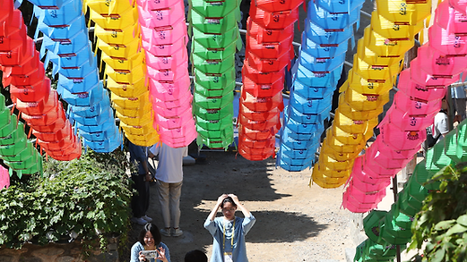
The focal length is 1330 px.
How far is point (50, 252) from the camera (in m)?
13.797
